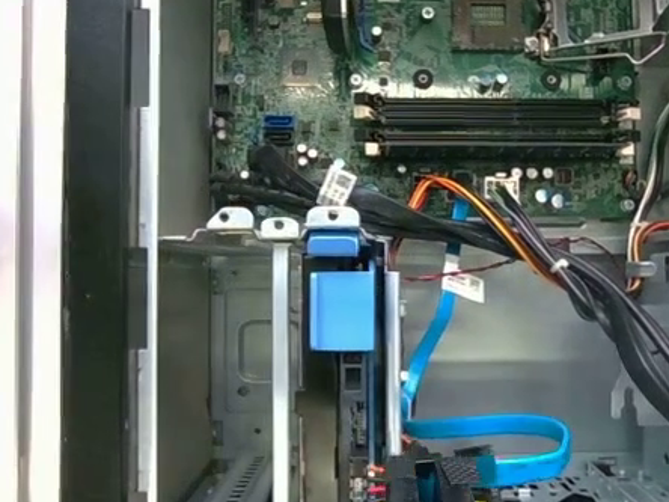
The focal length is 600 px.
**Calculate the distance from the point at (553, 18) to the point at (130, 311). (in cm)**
28.2

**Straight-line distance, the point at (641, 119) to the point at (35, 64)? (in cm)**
36.6

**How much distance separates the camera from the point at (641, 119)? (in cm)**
34.0

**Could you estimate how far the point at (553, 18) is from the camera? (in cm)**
33.3

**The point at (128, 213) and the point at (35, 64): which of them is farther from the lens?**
point at (35, 64)

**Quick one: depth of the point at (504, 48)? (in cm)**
33.8

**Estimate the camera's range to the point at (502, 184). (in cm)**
31.1

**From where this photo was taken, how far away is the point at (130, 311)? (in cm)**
19.0

